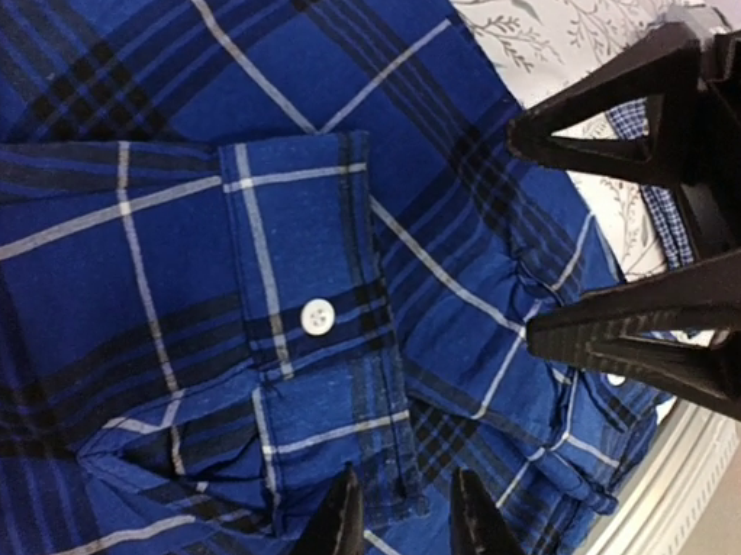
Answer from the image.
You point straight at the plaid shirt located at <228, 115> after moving 6.5 centimetres to the left and 5.6 centimetres up.
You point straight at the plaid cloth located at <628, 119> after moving 15.2 centimetres to the right and 2.9 centimetres up.
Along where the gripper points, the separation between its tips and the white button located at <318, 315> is 8.0 centimetres.
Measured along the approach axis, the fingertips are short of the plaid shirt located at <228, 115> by 10.8 centimetres.
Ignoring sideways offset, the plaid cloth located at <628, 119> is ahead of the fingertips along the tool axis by 25.4 centimetres.
